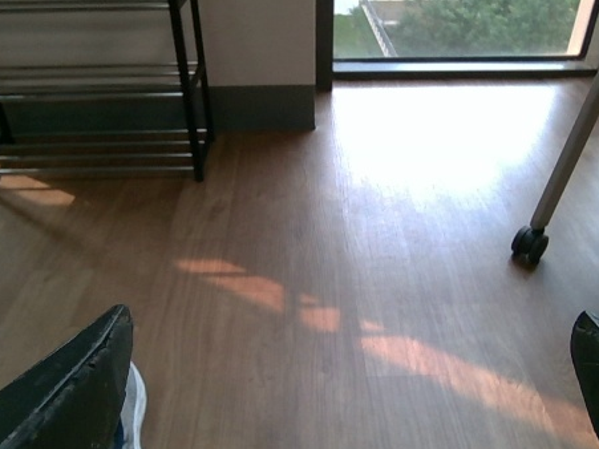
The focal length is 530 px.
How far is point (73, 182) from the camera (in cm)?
112.6
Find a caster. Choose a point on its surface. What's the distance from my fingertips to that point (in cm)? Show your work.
Where the fingertips would meet: pixel (351, 324), depth ≈ 10.0 cm
Caster: pixel (529, 245), depth ≈ 88.9 cm
Forward = object depth − fingertip depth = 88.9 − 10.0 = 78.9 cm
Right of the fingertips ≈ 36.2 cm
Down from the fingertips ≈ 4.4 cm
Total distance = √(forward² + right² + down²) = √(78.9² + 36.2² + 4.4²) = 86.9 cm
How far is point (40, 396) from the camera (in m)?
0.07
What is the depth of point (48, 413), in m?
0.07
